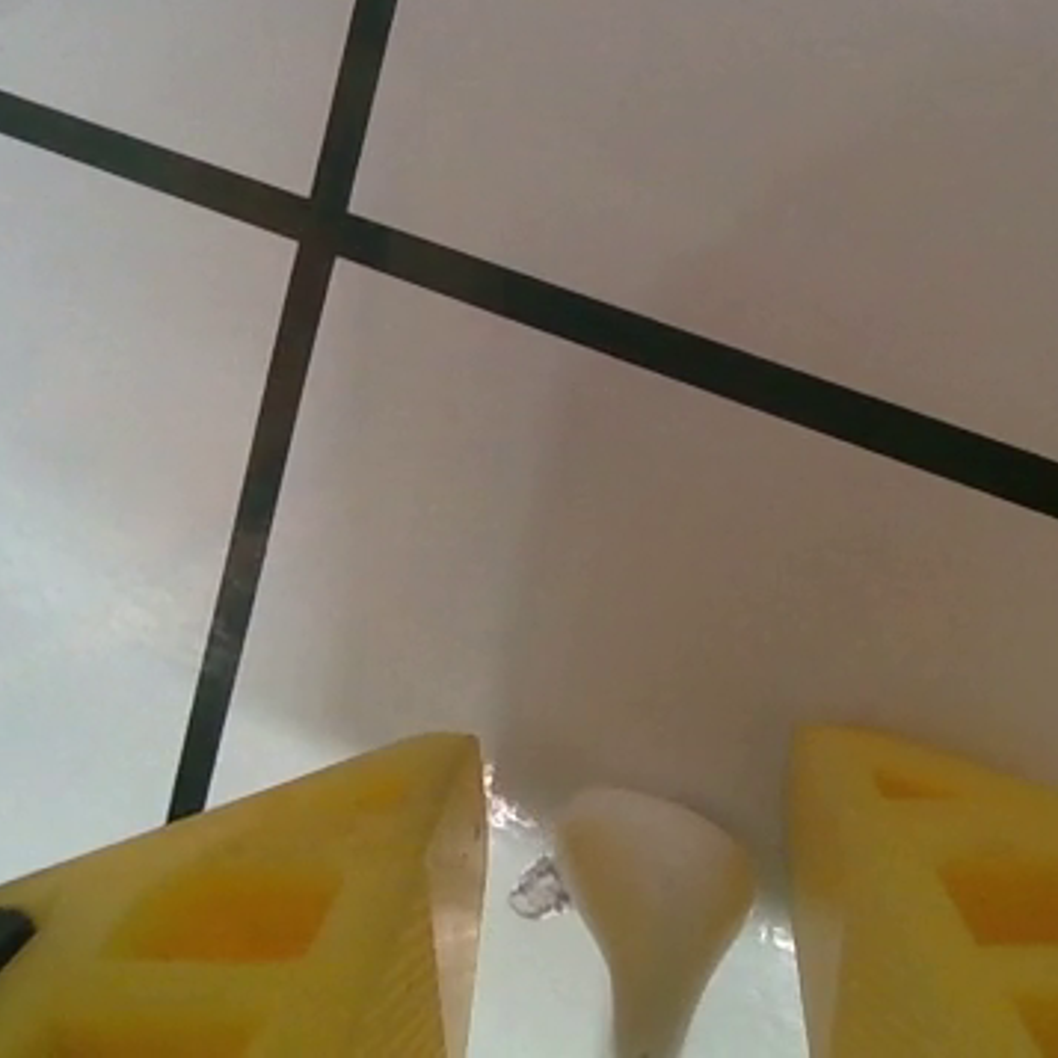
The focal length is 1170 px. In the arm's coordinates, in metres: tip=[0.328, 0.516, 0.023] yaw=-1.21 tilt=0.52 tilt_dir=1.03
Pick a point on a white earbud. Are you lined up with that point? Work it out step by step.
White earbud: at (647, 896)
Going straight down, the gripper lands at: (655, 766)
Offset right in the picture: about 0.000 m
Offset up in the picture: about -0.011 m
Picture right, in the arm's axes = (cos(yaw), sin(yaw)) = (cos(-1.21), sin(-1.21)) = (0.353, -0.936)
Picture up, in the arm's axes = (-sin(yaw), cos(yaw)) = (0.936, 0.353)
Move = offset right * picture right + offset up * picture up = 0.000 * (0.353, -0.936) + (-0.011) * (0.936, 0.353) = (-0.010, -0.004) m
New position = tip + move = (0.328, 0.516) + (-0.010, -0.004) = (0.318, 0.512) m
Distance to move = sqrt((-0.010)^2 + (-0.004)^2) = 0.011 m
Lined up (within 0.02 m)? 0.011 < 0.02, so yes
